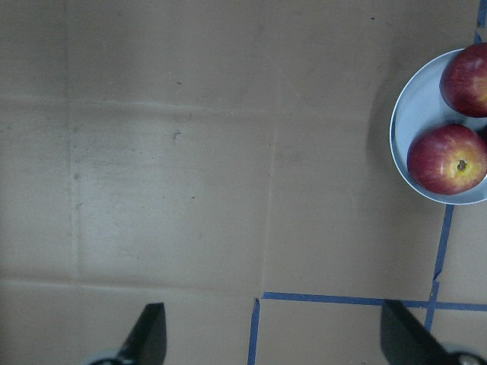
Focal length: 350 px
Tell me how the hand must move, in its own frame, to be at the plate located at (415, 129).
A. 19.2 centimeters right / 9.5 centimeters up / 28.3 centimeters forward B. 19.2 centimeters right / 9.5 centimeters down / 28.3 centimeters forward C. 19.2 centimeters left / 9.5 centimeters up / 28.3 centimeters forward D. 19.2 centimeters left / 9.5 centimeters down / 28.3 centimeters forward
A
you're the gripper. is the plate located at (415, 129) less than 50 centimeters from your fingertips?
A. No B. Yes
B
